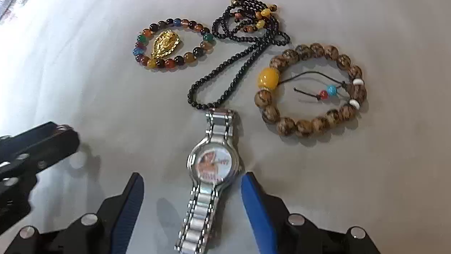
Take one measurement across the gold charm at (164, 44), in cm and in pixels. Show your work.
True span ≈ 2.8 cm
Opposite edges: (153, 58), (174, 32)
Span in pixels = √((174 - 153)² + (58 - 32)²) = 33 px
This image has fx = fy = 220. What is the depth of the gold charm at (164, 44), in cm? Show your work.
Depth = focal length × true span / span in pixels = 220 × 2.8 / 33 = 18.7 cm
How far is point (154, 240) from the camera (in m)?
0.126
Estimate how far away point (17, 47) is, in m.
0.294
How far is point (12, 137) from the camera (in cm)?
12.7
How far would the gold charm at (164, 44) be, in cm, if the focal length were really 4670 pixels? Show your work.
Depth = focal length × true span / span in pixels = 4670 × 2.8 / 33 = 396.2 cm
